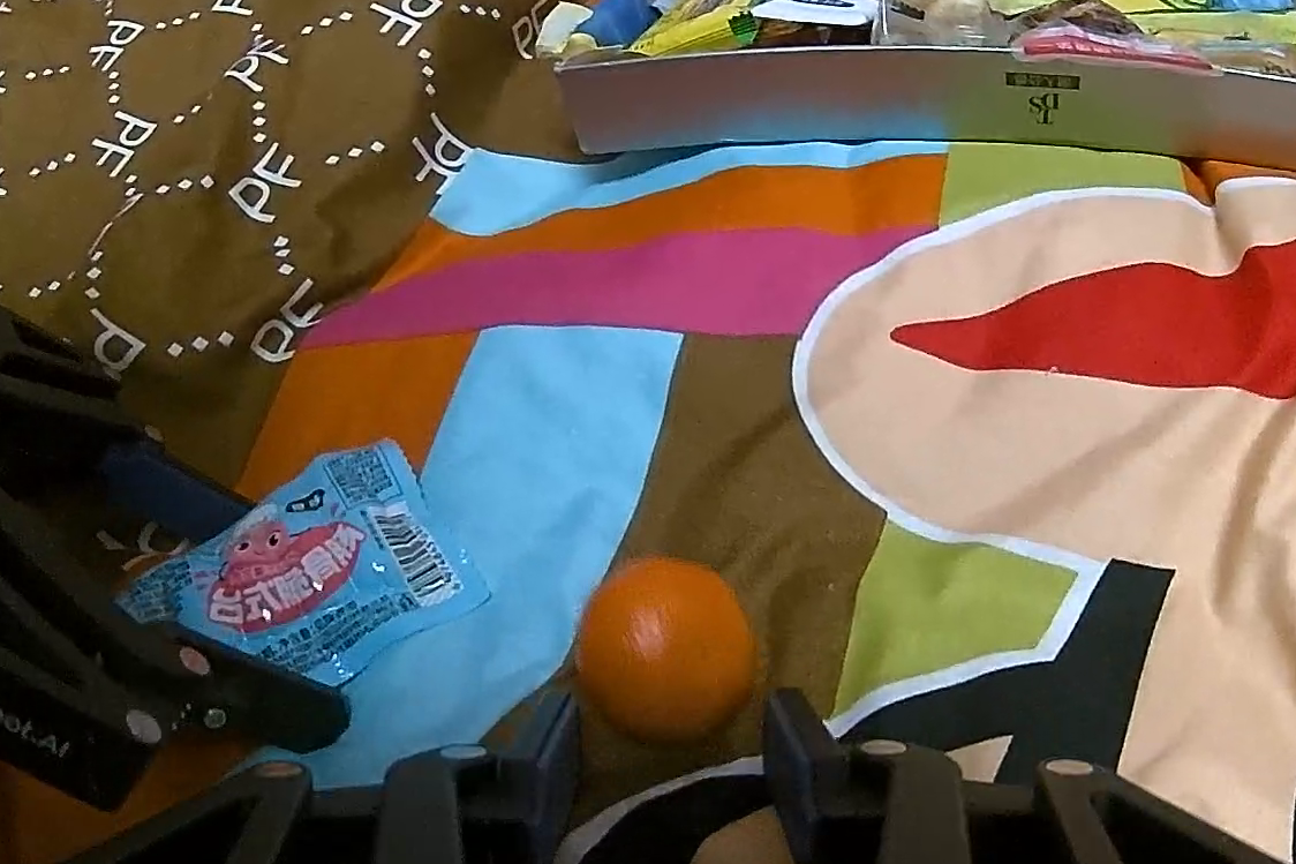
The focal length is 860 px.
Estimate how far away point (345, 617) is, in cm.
19.1
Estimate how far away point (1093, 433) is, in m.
0.184
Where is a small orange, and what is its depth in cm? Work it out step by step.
Position in the image: (667, 659)
Edge pixels: (667, 557), (667, 744)
Span in pixels = 744 - 557 = 187 px
Physical span ≈ 3.2 cm
Distance = focal length · physical span / span in pixels = 860 · 3.2 / 187 = 14.7 cm
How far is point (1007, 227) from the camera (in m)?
0.216
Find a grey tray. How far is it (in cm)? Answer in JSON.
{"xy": [821, 87], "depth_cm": 24.7}
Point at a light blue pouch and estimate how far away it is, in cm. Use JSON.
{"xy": [340, 565], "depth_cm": 19.5}
